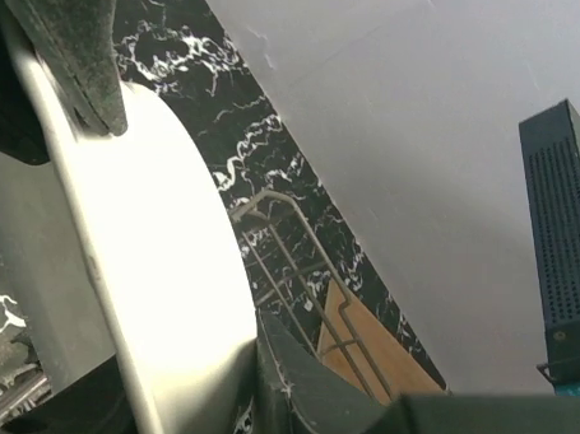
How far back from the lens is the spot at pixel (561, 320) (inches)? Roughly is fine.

15 inches

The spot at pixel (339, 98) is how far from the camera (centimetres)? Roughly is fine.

74 centimetres

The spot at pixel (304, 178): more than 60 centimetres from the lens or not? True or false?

true

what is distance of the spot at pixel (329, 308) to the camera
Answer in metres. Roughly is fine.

0.66 metres

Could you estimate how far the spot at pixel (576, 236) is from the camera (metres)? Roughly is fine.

0.42 metres

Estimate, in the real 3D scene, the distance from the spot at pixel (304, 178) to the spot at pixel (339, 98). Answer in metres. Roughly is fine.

0.11 metres

